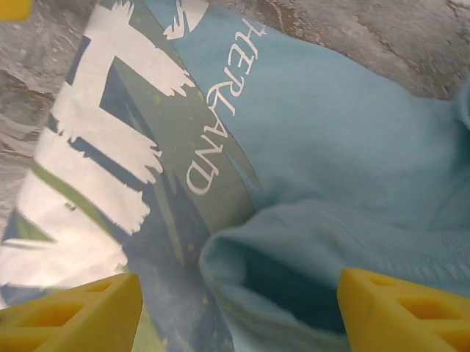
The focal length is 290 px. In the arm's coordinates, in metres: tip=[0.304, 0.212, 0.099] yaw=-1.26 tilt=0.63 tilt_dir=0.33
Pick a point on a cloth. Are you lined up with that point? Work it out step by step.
Cloth: at (198, 120)
Spot straight below the gripper: (239, 272)
Offset right in the image ≈ -0.021 m
Offset up in the image ≈ 0.077 m
Image right, in the arm's axes = (cos(yaw), sin(yaw)) = (cos(-1.26), sin(-1.26)) = (0.306, -0.952)
Image up, in the arm's axes = (-sin(yaw), cos(yaw)) = (0.952, 0.306)
Move = offset right × image right + offset up × image up = -0.021 × (0.306, -0.952) + 0.077 × (0.952, 0.306) = (0.067, 0.044) m
Target = tip + move = (0.304, 0.212) + (0.067, 0.044) = (0.371, 0.256) m
Distance to move = √(0.067² + 0.044²) = 0.080 m
Lined up (within 0.02 m)? 0.080 ≥ 0.02, so no
